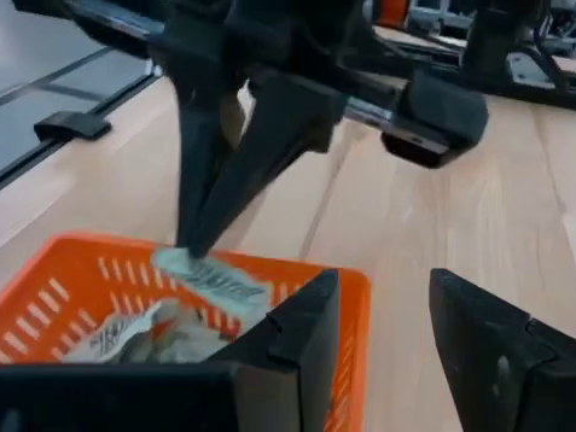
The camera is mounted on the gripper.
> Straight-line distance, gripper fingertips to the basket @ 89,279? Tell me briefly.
Close to 16.5 centimetres.
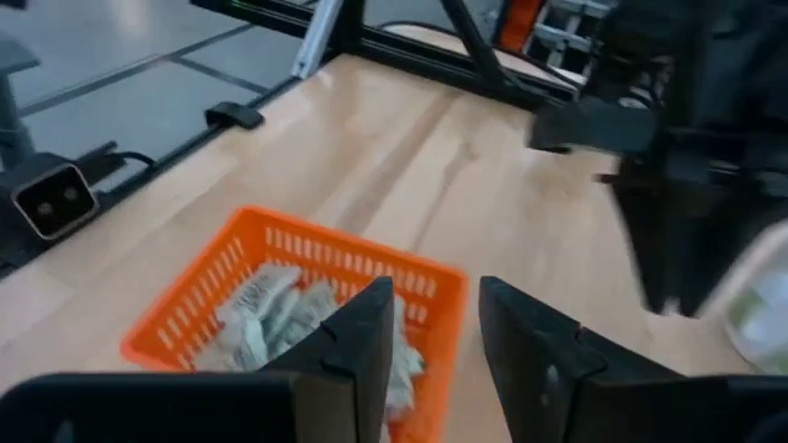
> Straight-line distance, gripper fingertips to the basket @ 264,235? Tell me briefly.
Close to 18.4 centimetres.
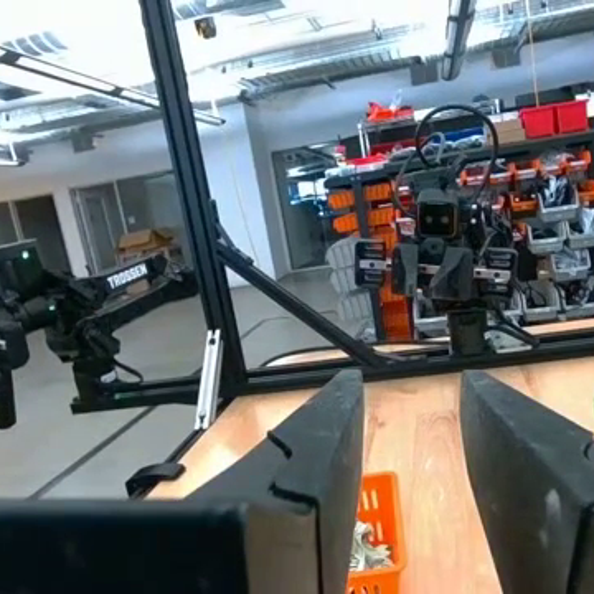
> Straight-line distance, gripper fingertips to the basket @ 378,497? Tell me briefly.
Close to 32.2 centimetres.
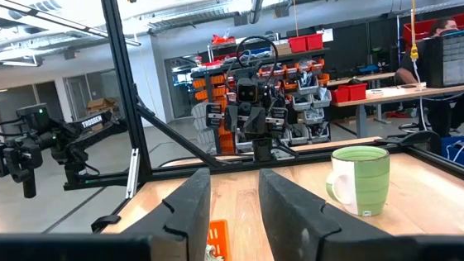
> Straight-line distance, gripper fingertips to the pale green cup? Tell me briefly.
Close to 40.1 centimetres.
